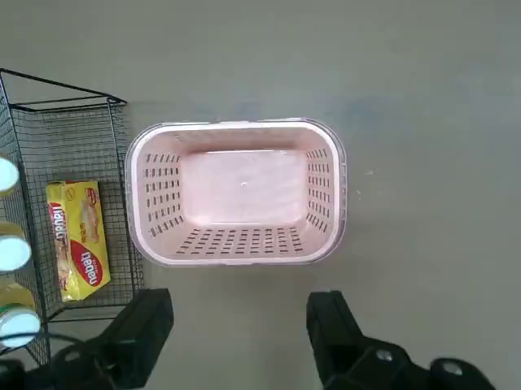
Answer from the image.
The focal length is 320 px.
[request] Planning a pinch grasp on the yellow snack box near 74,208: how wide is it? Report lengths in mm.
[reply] 89 mm
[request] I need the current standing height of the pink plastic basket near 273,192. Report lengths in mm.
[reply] 173 mm
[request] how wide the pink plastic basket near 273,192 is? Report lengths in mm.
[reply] 197 mm
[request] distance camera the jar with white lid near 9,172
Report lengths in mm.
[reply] 351 mm
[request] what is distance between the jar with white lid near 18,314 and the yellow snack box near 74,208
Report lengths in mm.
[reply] 206 mm
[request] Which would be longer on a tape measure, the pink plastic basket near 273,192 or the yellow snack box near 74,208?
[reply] The pink plastic basket
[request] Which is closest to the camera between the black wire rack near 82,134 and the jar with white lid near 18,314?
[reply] The jar with white lid
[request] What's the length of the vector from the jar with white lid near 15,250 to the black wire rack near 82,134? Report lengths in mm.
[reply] 304 mm
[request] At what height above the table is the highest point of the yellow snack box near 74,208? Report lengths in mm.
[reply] 100 mm
